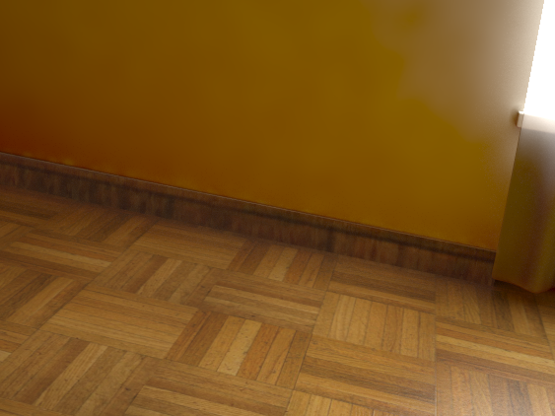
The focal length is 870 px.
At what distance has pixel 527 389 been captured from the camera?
1.87 metres

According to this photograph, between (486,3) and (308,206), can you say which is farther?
(308,206)

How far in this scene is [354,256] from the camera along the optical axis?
97.1 inches

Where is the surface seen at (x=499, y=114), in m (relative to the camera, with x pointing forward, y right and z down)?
(2.30, 0.58, -0.24)

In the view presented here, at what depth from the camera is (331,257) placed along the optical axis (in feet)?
8.00

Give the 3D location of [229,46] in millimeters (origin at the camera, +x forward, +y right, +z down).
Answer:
(2379, -133, -444)

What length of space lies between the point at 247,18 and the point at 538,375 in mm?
1144

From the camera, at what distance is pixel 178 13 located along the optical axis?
238cm

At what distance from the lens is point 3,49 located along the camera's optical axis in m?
2.50

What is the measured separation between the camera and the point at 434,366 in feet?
6.23

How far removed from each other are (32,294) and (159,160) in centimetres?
69

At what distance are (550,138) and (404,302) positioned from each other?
55cm

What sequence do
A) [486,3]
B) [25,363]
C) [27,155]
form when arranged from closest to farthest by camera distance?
1. [25,363]
2. [486,3]
3. [27,155]

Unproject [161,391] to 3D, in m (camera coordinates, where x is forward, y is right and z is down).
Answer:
(1.62, -0.21, 0.32)

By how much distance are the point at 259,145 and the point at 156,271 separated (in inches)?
19.7

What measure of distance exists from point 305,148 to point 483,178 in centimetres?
48

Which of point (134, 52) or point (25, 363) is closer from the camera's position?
point (25, 363)

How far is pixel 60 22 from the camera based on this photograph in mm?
2446

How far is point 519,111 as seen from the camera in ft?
7.47

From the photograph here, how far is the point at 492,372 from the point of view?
1.92m

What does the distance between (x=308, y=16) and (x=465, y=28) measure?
42 centimetres

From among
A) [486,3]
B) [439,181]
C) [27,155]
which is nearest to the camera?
[486,3]

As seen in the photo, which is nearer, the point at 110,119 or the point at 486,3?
the point at 486,3
